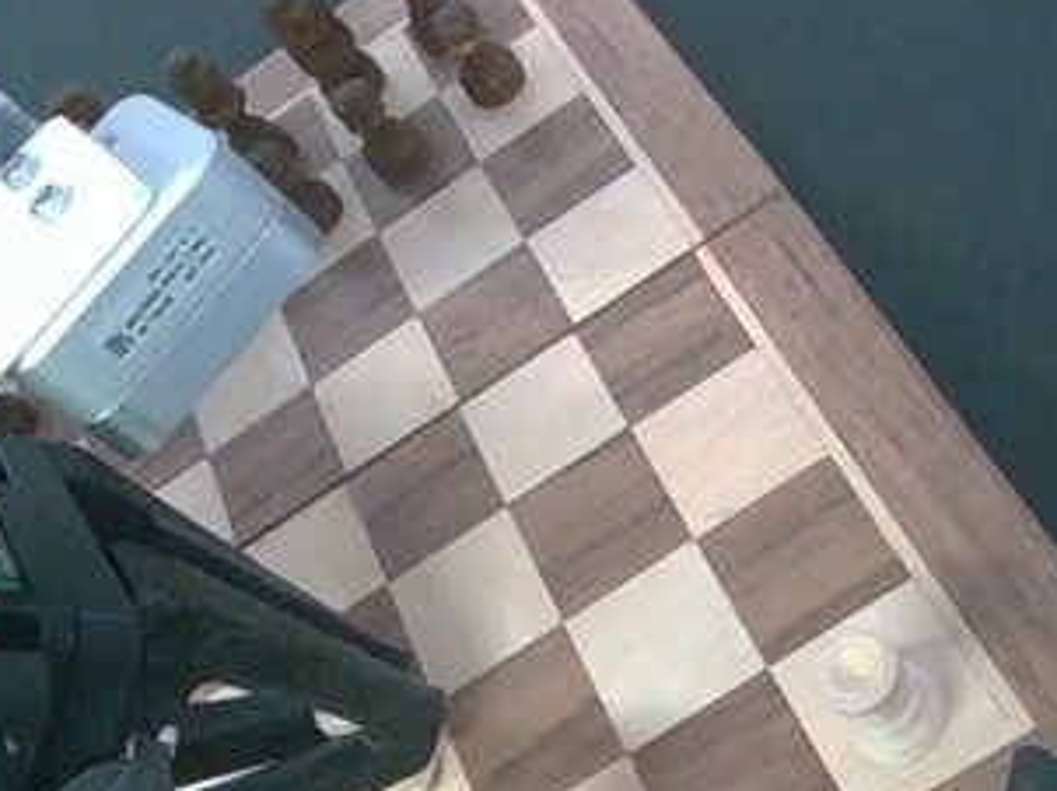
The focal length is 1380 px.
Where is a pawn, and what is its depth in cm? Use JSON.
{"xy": [491, 75], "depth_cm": 33.7}
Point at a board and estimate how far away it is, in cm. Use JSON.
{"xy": [586, 432], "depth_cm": 28.7}
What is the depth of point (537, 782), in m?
0.256
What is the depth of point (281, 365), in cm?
33.2
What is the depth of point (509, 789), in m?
0.258
